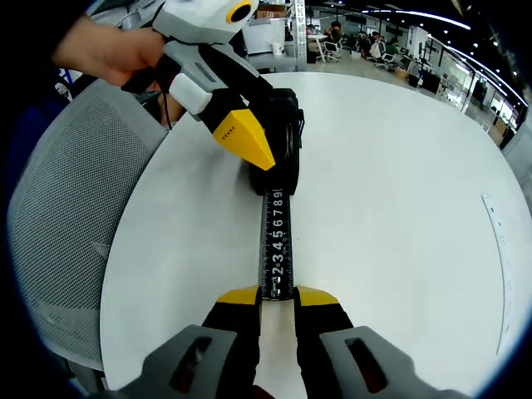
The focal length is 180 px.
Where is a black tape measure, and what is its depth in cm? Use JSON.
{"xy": [276, 236], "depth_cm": 13.6}
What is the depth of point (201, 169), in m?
0.208
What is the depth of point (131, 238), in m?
0.164
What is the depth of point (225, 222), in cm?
16.4
